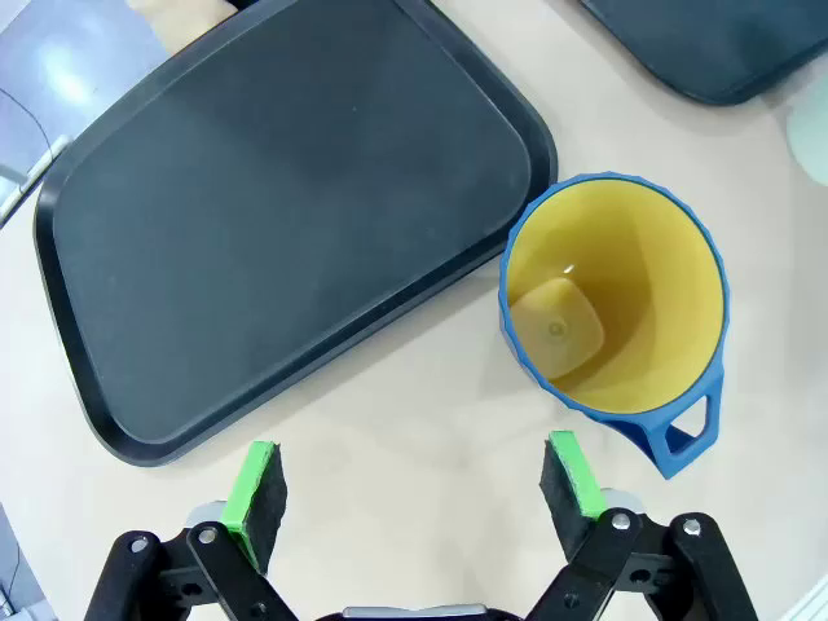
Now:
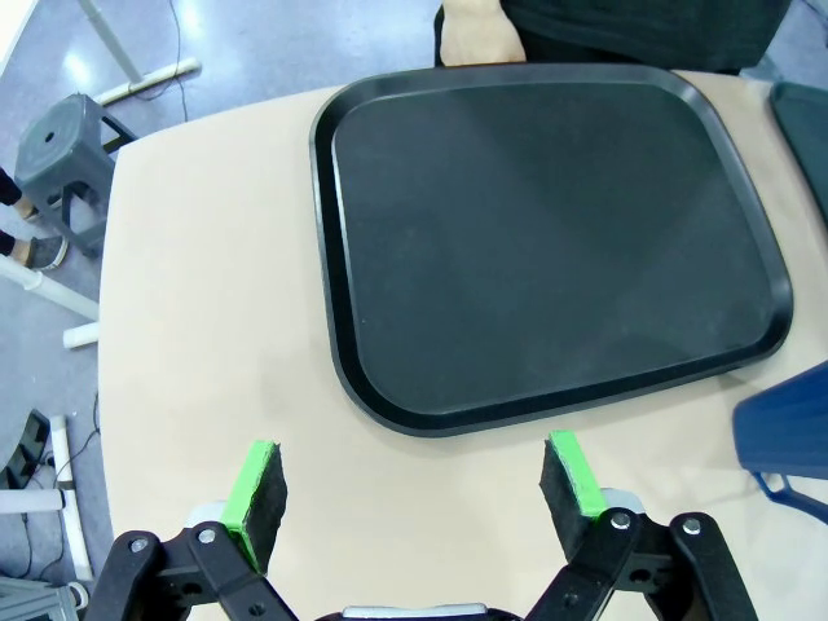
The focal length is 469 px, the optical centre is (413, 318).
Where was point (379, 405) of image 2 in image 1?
[127, 450]
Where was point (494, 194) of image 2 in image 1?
[165, 207]
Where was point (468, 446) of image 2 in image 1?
[209, 458]
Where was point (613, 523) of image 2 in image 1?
on the gripper
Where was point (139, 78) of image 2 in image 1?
[24, 178]
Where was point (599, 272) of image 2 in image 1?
[274, 233]
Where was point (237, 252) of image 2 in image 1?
[25, 356]
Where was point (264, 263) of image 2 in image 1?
[40, 357]
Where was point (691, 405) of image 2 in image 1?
[432, 335]
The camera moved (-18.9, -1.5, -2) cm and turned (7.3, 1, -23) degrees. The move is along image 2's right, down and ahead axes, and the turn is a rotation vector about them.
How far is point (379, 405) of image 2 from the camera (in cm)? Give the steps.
In image 1: (127, 450)
Lens distortion: too large to triangulate
Depth by eye ≈ 26.4 cm
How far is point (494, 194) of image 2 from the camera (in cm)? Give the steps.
In image 1: (165, 207)
Lens distortion: too large to triangulate
Depth by eye ≈ 30.5 cm
